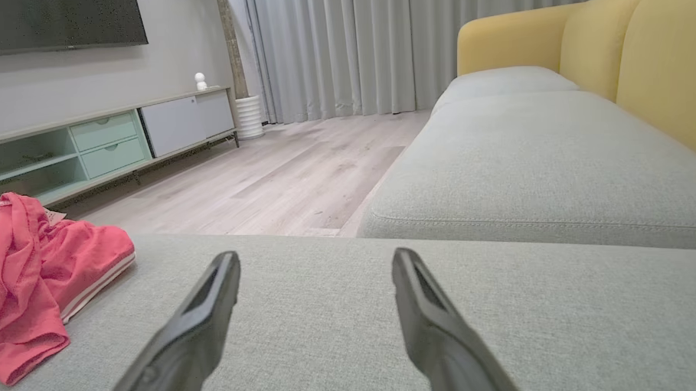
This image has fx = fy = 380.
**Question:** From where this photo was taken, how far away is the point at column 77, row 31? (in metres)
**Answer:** Approximately 2.133 m.

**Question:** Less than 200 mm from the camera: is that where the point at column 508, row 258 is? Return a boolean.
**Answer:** false

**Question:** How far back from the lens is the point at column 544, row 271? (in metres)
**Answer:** Somewhere near 0.341 m.

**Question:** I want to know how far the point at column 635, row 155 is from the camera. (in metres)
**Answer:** It's 0.660 m away.

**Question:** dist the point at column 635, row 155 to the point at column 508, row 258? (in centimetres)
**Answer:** Close to 44.0 cm.

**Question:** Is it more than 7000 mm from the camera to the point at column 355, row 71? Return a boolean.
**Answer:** false

